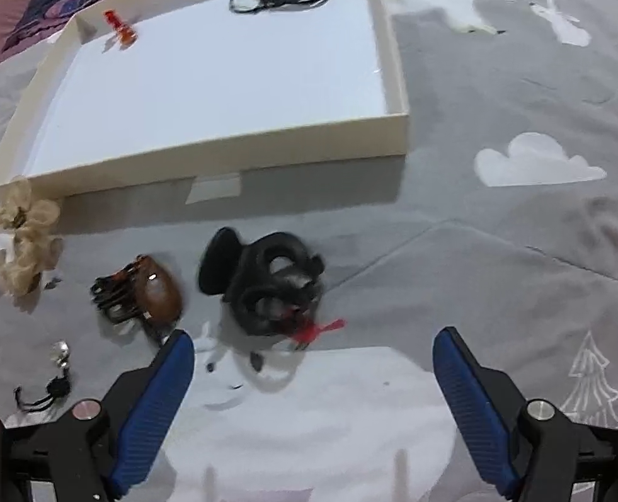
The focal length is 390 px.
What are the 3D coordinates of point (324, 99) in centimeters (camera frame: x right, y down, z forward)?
(1.0, -9.6, 23.2)

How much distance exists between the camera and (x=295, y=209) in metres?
0.207

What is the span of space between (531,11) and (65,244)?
39.4 cm

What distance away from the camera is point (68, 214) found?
0.245 m

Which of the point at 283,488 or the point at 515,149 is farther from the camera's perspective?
the point at 515,149

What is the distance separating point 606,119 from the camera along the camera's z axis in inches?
7.27

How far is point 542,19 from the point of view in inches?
8.73

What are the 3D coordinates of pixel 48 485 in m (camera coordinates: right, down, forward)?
(-0.166, 0.154, 0.173)

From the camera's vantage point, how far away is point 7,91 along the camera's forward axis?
36.2 cm

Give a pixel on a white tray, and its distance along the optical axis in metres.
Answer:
(210,164), 0.215 metres

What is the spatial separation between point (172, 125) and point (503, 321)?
0.789 feet

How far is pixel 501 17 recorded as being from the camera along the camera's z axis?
23.1 centimetres

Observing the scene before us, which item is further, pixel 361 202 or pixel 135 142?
pixel 135 142

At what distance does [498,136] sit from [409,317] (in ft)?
0.384

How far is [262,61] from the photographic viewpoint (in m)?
0.258

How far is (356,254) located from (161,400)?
12.4cm

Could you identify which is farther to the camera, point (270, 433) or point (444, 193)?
point (444, 193)

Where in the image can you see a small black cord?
(54, 390)

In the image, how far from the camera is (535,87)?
204 mm
